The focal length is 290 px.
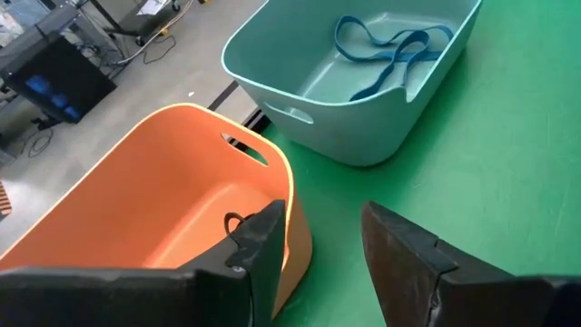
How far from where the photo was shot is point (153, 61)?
2.349 metres

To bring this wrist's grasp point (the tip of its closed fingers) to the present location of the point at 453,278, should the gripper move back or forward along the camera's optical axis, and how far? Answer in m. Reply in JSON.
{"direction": "back", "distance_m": 0.054}

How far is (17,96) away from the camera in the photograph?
221.0 centimetres

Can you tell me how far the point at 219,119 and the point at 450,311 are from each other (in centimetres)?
21.6

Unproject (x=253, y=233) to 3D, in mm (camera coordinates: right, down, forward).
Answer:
(-10, 18, 77)

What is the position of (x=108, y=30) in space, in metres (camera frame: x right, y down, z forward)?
(-1.665, -1.227, 2.624)

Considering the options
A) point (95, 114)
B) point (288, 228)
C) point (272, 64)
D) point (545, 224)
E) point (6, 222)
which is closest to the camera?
point (288, 228)

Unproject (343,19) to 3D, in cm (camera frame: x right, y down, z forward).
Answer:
(6.9, -20.0, 39.8)

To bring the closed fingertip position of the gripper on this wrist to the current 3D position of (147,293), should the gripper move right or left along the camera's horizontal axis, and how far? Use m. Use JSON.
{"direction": "left", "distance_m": 0.027}

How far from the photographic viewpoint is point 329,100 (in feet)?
1.221

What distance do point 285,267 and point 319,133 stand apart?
124 mm

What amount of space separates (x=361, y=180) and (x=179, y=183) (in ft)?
0.637

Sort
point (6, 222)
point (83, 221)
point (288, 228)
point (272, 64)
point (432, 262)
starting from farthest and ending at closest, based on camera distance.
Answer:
point (6, 222) → point (272, 64) → point (83, 221) → point (288, 228) → point (432, 262)

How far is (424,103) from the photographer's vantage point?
0.292 metres

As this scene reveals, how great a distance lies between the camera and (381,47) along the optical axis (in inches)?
15.29

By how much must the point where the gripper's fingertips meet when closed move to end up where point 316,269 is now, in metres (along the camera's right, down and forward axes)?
(0.011, 0.075, 0.159)

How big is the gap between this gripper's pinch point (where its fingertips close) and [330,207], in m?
0.191

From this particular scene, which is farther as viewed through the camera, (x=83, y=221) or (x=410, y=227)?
(x=83, y=221)

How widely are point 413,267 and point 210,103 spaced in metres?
1.883

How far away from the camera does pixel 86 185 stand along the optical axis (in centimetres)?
25.6

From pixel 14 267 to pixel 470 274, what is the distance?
0.324 metres

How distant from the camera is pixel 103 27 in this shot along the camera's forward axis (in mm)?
2588

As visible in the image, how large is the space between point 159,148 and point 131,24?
2941 millimetres

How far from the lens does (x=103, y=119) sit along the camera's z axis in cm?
212.0

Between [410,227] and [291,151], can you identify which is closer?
[410,227]

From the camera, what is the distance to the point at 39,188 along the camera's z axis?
1.911 metres

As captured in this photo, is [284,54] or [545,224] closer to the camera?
[545,224]
